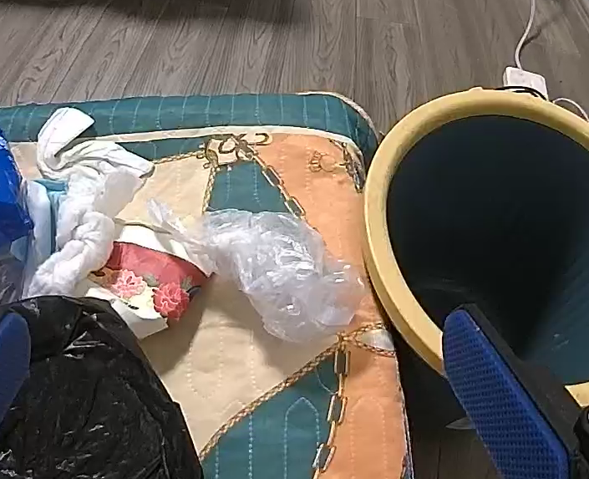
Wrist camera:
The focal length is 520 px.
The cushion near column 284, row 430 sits 277 millimetres from the camera.
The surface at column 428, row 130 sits 379 millimetres from the camera.
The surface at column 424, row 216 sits 484 millimetres from the camera.
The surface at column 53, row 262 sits 274 millimetres from the camera.
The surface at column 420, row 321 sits 290 millimetres from the camera.
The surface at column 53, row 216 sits 305 millimetres from the camera.
